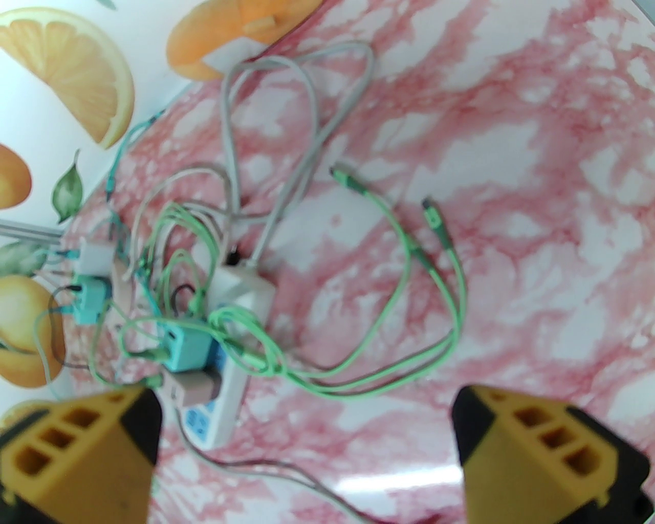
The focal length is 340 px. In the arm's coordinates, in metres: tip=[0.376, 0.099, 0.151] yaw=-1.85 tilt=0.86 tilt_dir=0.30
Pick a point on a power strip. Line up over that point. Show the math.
Power strip: at (223, 422)
Where the gripper would land: (429, 356)
Offset right in the picture ≈ -0.181 m
Offset up in the picture ≈ -0.070 m
Picture right, in the arm's axes = (cos(yaw), sin(yaw)) = (cos(-1.85), sin(-1.85)) = (-0.276, -0.961)
Picture up, in the arm's axes = (-sin(yaw), cos(yaw)) = (0.961, -0.276)
Move = offset right × picture right + offset up × picture up = -0.181 × (-0.276, -0.961) + (-0.070) × (0.961, -0.276) = (-0.017, 0.193) m
Target = tip + move = (0.376, 0.099) + (-0.017, 0.193) = (0.359, 0.292) m
Length of the move = √((-0.017)² + 0.193²) = 0.194 m
Lined up already (within 0.02 m)? 0.194 ≥ 0.02, so no
